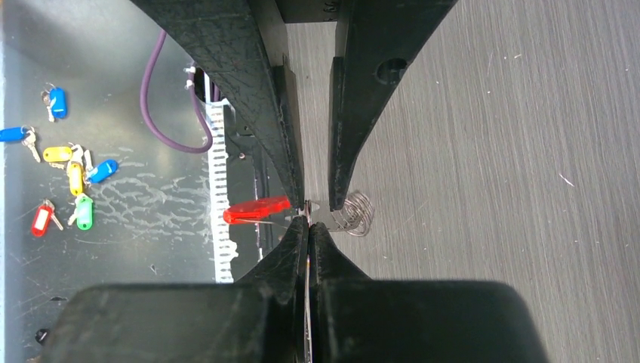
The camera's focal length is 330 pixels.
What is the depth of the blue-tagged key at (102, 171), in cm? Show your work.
True size ≈ 5.0 cm
Opposite edges: (88, 180), (116, 163)
Apparent size = √((116 − 88)² + (180 − 163)²) = 33 px
Depth = focal length × true size / apparent size = 330 × 5.0 / 33 = 50.0 cm
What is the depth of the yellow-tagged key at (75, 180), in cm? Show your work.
True size ≈ 5.0 cm
Opposite edges: (75, 162), (75, 195)
Apparent size = 195 − 162 = 33 px
Depth = focal length × true size / apparent size = 330 × 5.0 / 33 = 50.0 cm
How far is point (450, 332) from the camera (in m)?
0.032
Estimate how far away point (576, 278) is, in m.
0.435
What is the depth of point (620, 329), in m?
0.426
